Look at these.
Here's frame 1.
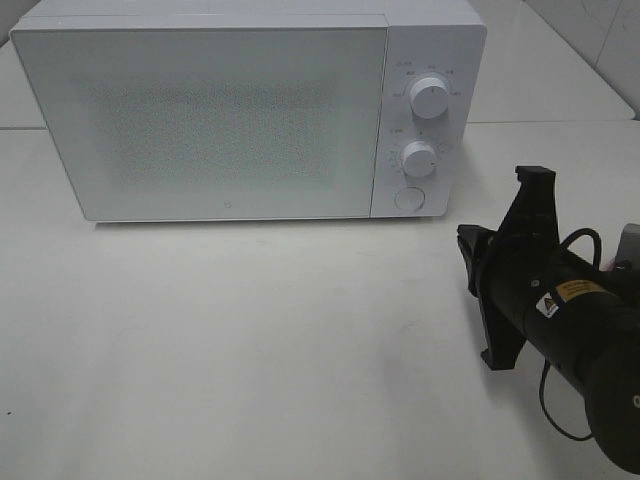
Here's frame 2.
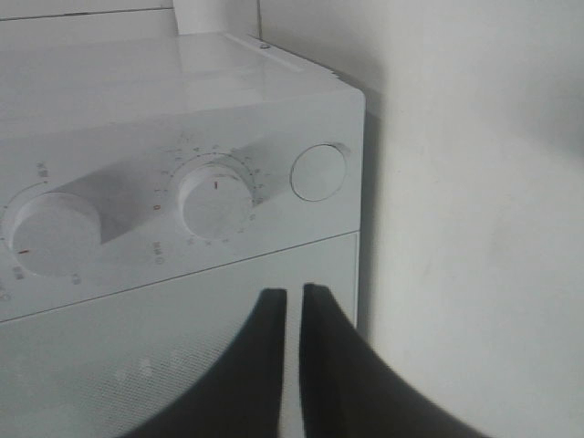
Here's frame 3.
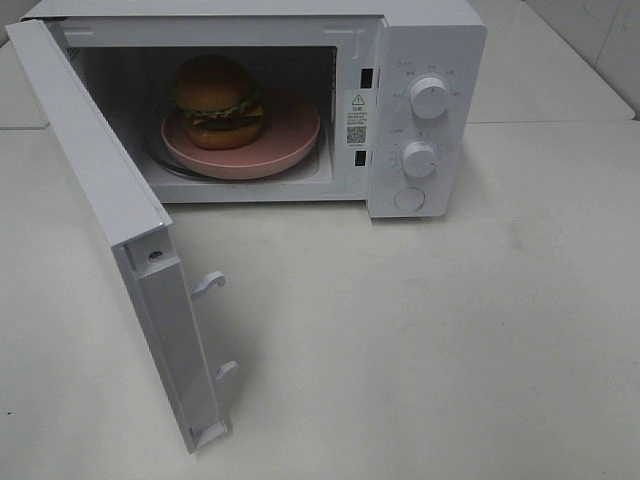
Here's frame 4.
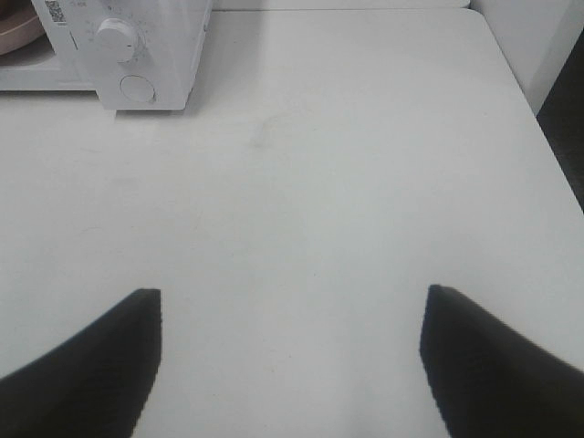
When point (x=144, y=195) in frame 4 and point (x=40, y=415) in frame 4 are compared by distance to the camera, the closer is point (x=40, y=415) in frame 4.
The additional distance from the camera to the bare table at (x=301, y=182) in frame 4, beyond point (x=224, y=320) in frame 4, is 0.093 m.
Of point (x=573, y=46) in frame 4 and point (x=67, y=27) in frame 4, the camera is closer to point (x=67, y=27) in frame 4.
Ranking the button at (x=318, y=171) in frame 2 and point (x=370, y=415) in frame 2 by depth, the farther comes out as the button at (x=318, y=171) in frame 2.
